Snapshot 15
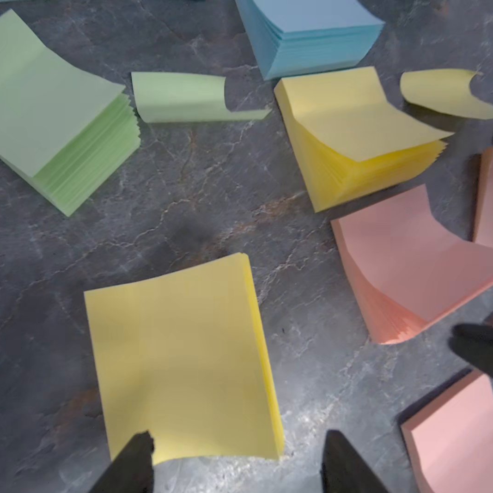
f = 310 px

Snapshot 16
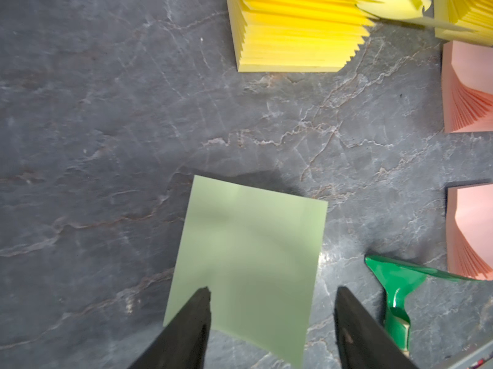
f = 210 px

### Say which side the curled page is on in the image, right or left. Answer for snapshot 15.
left

